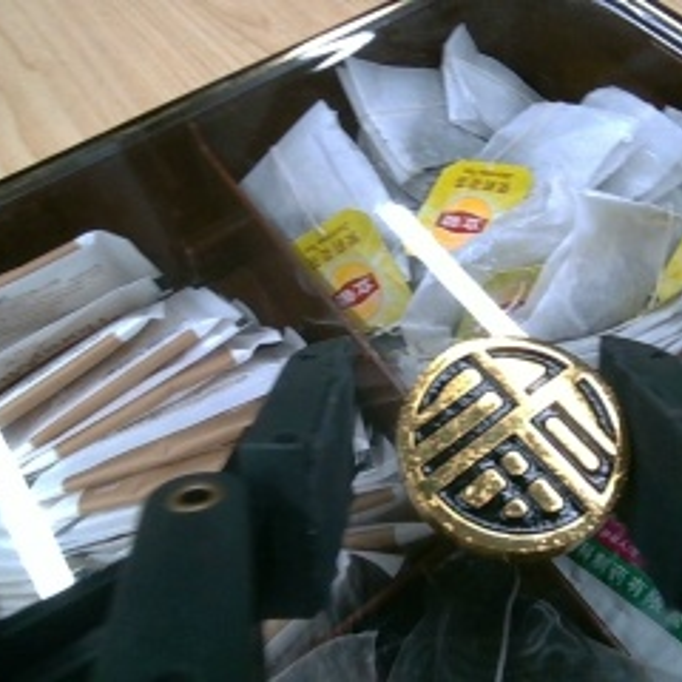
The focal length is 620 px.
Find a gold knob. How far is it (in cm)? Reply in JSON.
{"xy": [512, 444], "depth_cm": 8.6}
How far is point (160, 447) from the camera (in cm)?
13.2
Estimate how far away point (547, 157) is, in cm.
15.9
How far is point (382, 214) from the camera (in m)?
0.164
